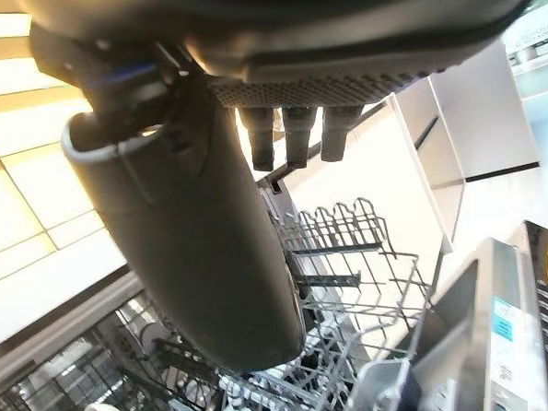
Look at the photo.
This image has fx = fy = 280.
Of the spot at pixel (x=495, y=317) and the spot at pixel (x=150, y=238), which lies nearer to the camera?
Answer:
The spot at pixel (x=150, y=238).
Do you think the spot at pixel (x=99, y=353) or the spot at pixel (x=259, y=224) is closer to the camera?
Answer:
The spot at pixel (x=259, y=224).
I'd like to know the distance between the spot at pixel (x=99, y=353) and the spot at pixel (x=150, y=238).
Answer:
343 millimeters.
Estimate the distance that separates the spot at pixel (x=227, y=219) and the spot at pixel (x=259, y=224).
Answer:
11 millimeters.
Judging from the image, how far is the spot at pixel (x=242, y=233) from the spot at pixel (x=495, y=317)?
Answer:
371 millimeters.
